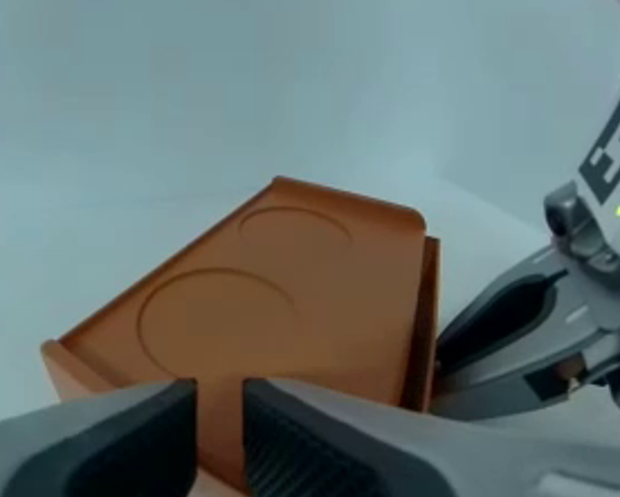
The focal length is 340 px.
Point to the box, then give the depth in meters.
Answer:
(257, 304), 0.179 meters

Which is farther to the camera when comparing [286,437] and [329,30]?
[329,30]

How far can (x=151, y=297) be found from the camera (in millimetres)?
166

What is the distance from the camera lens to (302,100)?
465 mm

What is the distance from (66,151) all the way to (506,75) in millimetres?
802

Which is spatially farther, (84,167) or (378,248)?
(84,167)

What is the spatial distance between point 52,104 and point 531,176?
1037mm

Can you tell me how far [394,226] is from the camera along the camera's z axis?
0.279 metres

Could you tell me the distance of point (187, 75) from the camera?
1.216 feet

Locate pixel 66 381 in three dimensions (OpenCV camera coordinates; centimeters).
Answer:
(-10.3, 6.1, 11.9)

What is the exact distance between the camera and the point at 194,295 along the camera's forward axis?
17.5 cm

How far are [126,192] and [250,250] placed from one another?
0.288 meters

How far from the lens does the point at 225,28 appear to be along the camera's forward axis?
36.2 cm

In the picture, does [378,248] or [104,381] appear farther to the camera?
[378,248]

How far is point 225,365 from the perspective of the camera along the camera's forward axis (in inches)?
5.79

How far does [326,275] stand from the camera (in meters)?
0.212

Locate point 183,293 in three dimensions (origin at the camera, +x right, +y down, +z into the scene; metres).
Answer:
(-0.068, 0.025, 0.174)

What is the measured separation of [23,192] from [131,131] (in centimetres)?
16.8
